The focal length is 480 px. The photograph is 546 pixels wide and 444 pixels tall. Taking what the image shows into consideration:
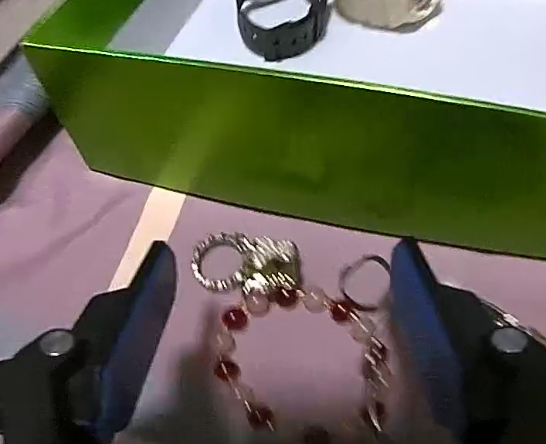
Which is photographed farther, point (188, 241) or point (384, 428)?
point (188, 241)

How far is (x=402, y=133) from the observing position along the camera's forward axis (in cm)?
12.3

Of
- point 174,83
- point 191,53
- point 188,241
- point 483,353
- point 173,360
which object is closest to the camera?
point 483,353

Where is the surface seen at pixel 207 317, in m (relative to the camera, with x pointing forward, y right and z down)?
(0.163, -0.023, 0.034)

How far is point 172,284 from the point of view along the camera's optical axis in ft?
0.406

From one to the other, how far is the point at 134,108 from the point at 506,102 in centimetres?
16.3

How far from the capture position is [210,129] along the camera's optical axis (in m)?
0.146

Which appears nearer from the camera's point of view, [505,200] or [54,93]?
[505,200]

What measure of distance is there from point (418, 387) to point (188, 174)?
11.0 centimetres

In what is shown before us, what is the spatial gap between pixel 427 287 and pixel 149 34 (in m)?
0.185

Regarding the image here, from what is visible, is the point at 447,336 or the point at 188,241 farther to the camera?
the point at 188,241

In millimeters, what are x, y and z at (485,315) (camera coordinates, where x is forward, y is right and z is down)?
(90, 43, 21)

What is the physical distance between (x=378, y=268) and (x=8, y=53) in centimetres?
20.5

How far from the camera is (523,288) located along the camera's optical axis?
6.07 inches

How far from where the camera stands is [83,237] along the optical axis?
18.3 cm

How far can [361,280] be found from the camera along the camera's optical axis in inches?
6.47

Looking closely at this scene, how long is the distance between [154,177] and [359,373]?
10.7cm

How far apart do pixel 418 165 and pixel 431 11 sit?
143 mm

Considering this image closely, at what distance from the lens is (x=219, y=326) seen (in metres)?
0.160

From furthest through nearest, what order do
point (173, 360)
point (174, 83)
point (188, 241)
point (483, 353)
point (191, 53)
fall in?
point (191, 53), point (188, 241), point (173, 360), point (174, 83), point (483, 353)

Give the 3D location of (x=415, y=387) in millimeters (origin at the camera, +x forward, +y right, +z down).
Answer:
(143, 45, 55)

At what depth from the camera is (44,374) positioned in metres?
0.073

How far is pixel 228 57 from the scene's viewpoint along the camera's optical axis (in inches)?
8.99
